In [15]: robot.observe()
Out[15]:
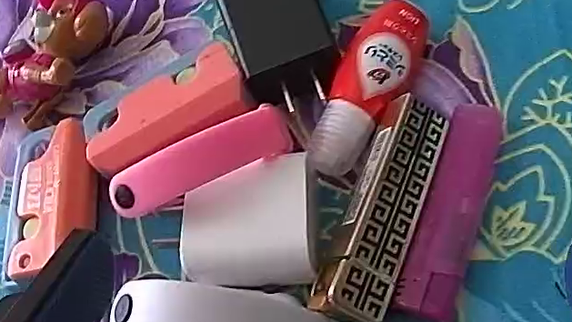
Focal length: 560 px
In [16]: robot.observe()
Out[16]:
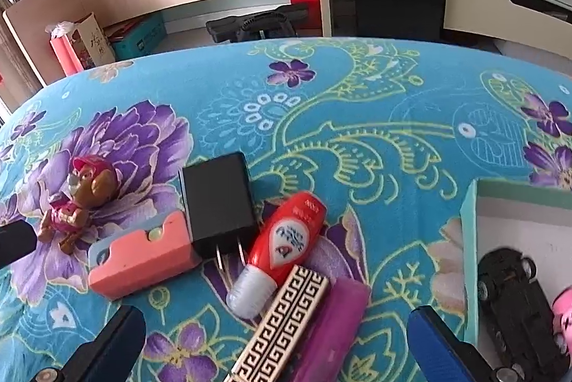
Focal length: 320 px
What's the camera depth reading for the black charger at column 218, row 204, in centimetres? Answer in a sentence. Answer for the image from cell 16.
In camera coordinates, the black charger at column 218, row 204 has a depth of 17.2cm.
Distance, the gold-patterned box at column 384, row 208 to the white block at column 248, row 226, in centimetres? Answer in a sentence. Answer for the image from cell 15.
Between the gold-patterned box at column 384, row 208 and the white block at column 248, row 226, the distance is 4.3cm.
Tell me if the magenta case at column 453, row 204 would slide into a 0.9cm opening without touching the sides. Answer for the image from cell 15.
No.
